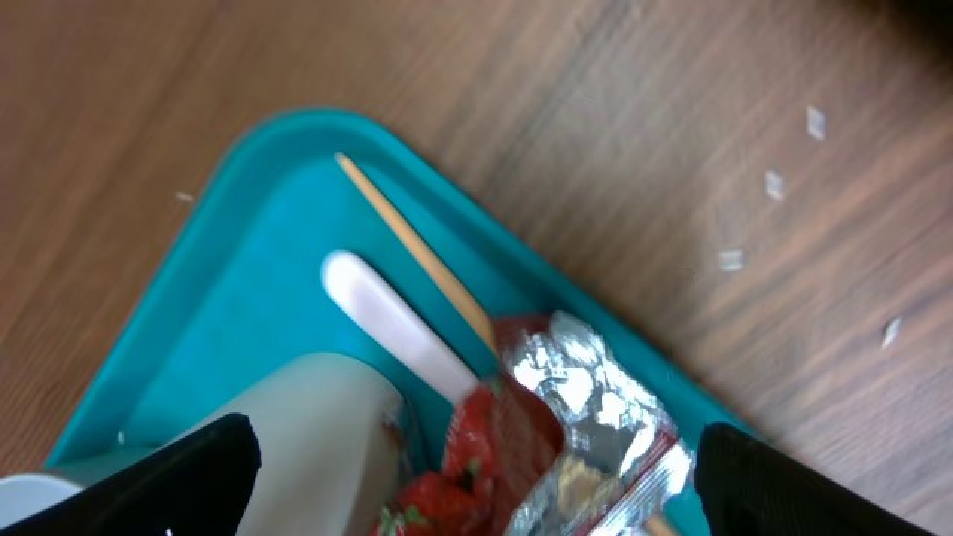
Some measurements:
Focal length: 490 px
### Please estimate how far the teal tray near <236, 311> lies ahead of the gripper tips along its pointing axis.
0.098 m

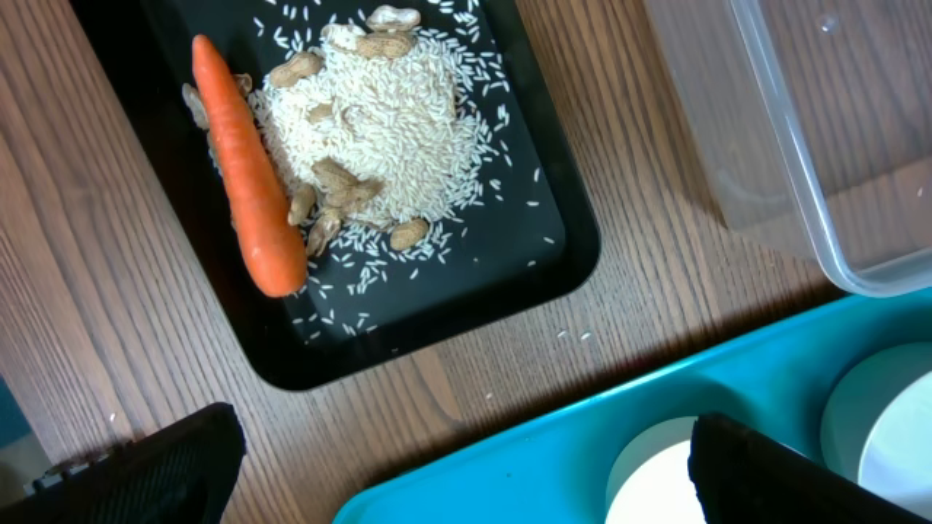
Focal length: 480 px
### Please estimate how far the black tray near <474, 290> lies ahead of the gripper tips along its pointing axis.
0.163 m

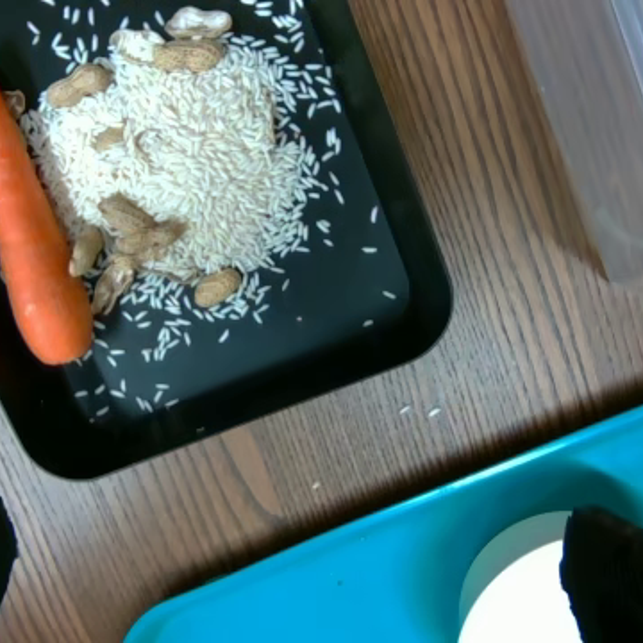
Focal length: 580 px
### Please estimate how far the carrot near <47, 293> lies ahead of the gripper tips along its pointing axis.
0.149 m

